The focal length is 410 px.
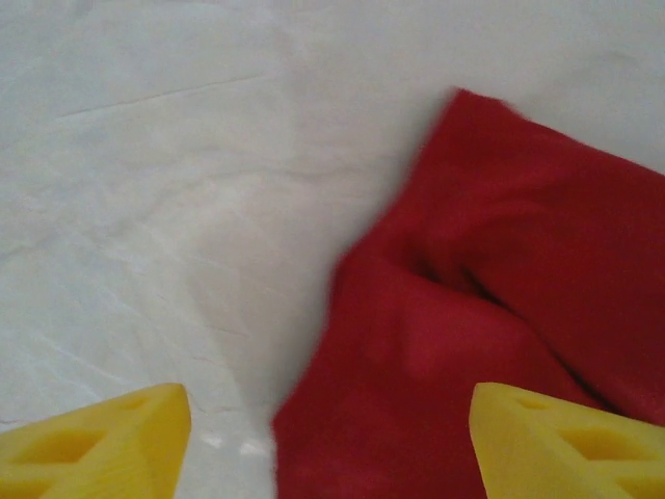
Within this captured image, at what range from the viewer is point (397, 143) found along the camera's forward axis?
0.672 ft

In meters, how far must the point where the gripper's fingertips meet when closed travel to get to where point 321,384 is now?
0.100

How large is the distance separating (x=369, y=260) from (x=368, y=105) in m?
0.078

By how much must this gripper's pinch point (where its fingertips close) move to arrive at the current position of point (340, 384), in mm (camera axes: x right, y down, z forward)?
(6, 26, 94)

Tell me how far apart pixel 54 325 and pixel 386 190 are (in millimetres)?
178

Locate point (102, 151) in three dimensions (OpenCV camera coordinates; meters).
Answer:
(-0.109, -0.048, 0.197)

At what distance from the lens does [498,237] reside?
18.2 cm

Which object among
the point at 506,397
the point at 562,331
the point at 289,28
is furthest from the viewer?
the point at 289,28

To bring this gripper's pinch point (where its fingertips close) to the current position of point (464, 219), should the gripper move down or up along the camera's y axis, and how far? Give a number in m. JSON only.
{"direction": "up", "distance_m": 0.049}

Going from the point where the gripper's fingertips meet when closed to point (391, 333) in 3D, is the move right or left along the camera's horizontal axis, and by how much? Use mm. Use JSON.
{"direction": "right", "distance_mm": 28}

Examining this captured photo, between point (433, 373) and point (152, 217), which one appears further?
point (152, 217)

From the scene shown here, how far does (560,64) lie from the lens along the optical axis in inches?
8.17

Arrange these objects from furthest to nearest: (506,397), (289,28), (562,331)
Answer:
(289,28)
(562,331)
(506,397)

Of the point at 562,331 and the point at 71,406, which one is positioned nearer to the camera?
the point at 562,331

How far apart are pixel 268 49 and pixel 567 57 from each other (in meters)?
0.153

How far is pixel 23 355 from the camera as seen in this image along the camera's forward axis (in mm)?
200

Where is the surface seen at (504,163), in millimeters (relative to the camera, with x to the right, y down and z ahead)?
(80, -39, 183)

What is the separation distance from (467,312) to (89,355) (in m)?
0.183

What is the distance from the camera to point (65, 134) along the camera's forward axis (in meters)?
0.195

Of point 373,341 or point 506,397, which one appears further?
point 373,341

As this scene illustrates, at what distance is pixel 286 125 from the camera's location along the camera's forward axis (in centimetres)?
20.1

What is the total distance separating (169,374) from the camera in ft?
0.671

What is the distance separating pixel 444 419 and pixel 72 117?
0.224 metres

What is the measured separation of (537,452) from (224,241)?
165 millimetres

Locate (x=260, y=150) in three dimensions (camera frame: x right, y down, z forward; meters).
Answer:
(-0.033, -0.050, 0.201)

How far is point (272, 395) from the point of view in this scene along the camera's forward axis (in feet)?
0.682

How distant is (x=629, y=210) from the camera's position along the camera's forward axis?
17.7 cm
